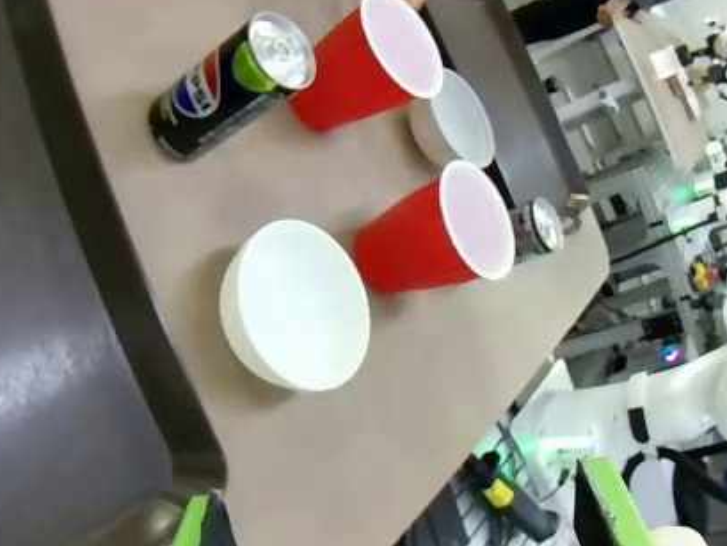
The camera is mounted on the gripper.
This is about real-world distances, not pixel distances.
How far is it from point [559, 8] over to point [199, 175]?
Looks like 2.484 m.
What is the distance between the camera and point [559, 8]?
That's 2.504 m.
Please tell me the depth of point [205, 472] as seen from the camera.
Looks like 0.370 m.
Point [655, 233] — depth?
About 2.566 m.
Need depth of point [199, 175] from the camera.
Around 0.466 m.
Measure point [720, 246] to point [655, 233], straight line.
About 0.405 m.
